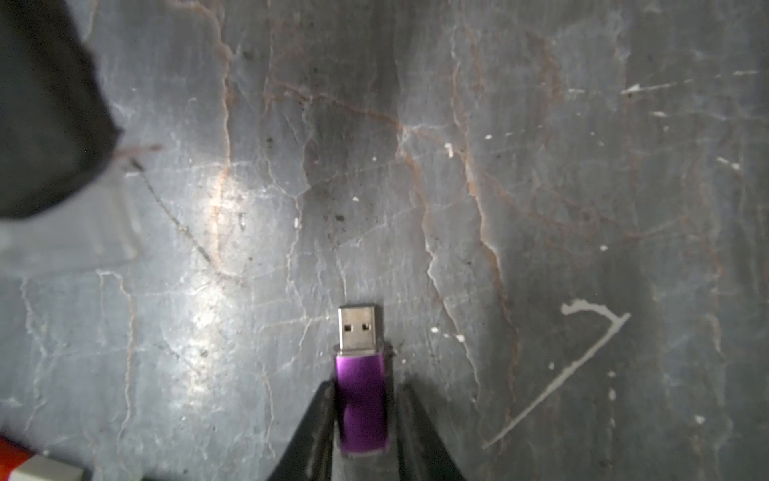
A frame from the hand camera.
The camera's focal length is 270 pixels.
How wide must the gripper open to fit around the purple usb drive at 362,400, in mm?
17 mm.

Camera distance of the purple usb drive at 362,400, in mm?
91 mm.

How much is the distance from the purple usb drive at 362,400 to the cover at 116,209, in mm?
104 mm.

